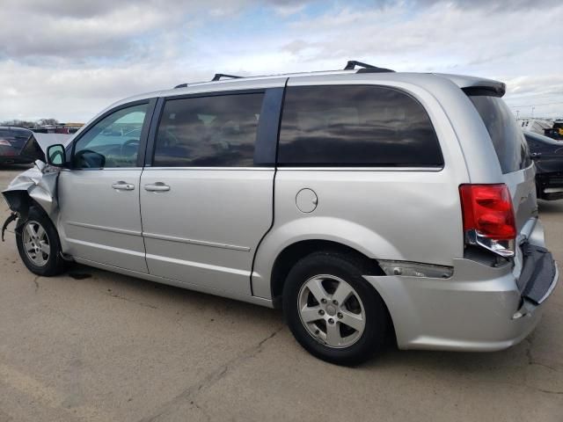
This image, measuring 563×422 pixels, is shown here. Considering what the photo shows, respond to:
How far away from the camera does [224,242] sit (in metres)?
3.31

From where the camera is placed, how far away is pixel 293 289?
3.05 m

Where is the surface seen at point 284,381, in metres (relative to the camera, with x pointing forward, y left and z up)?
(2.86, -0.02, -1.04)

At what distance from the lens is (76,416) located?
2.54 m

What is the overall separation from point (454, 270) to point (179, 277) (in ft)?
6.89

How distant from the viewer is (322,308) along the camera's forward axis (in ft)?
9.72

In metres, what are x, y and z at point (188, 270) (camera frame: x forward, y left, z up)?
(3.59, 0.71, -0.45)

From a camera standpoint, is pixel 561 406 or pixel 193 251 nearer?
pixel 561 406

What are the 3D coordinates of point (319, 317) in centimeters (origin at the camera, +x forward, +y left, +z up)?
(299, -24, -68)

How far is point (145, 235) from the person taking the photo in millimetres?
3760

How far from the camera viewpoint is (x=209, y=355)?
3180 millimetres

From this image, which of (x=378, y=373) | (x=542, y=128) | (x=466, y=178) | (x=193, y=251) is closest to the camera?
(x=466, y=178)

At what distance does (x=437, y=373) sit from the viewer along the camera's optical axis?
9.61 feet

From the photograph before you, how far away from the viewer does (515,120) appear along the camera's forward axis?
329 centimetres

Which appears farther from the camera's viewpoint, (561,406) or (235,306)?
(235,306)

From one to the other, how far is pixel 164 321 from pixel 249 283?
2.97 feet

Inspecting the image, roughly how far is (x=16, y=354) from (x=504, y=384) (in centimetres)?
316

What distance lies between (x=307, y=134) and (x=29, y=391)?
2.28m

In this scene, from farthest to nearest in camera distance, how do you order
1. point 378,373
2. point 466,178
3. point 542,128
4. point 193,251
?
point 542,128, point 193,251, point 378,373, point 466,178

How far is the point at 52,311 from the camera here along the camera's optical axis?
394 cm

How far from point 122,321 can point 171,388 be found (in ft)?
3.73

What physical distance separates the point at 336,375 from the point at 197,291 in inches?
59.0

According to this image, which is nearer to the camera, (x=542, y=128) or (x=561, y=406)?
(x=561, y=406)
